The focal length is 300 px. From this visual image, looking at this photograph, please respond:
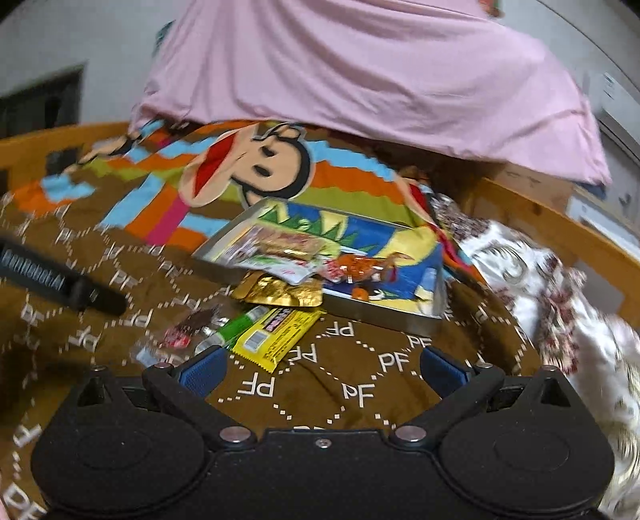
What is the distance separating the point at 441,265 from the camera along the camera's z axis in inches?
17.51

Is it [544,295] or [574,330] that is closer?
[574,330]

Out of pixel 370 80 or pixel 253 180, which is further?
pixel 370 80

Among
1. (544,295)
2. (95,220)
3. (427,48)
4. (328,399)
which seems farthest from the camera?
(427,48)

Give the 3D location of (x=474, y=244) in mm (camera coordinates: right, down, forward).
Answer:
(306, -64, 552)

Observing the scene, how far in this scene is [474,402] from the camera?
0.219 ft

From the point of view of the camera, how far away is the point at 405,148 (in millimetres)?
863

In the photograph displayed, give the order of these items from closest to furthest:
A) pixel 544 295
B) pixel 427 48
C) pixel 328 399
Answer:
1. pixel 328 399
2. pixel 544 295
3. pixel 427 48

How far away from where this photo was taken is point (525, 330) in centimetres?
31.5

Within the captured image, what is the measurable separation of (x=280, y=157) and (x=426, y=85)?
17.58 inches

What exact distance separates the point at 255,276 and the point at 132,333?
0.526 ft

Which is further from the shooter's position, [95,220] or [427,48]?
[427,48]

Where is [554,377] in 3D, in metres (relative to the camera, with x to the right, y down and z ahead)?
(0.073, 0.032, 0.069)

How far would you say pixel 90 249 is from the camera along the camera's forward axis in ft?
1.112

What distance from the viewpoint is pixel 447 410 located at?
6.4 cm

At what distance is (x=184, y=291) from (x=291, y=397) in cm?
20.2

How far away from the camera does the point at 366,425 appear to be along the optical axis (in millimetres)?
227

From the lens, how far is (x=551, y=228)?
455mm

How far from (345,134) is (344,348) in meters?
0.693

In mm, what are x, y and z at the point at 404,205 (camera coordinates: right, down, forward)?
(182, -158, 648)

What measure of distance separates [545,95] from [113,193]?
110.2cm

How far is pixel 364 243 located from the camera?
548 millimetres

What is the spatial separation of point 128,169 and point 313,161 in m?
0.444
